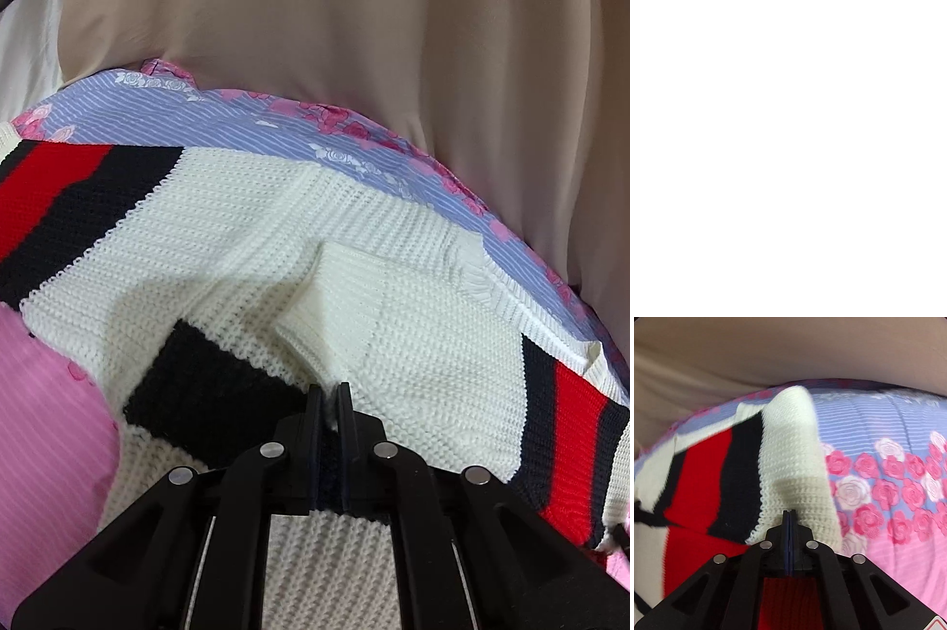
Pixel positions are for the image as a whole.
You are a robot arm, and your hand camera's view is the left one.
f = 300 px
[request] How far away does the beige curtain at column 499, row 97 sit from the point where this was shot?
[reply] 19.1 cm.
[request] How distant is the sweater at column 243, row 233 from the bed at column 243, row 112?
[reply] 16.9 cm.
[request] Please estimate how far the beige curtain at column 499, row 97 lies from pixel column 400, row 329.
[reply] 26.2 cm.
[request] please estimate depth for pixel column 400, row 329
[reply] 15.0 cm.
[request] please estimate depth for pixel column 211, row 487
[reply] 6.7 cm.
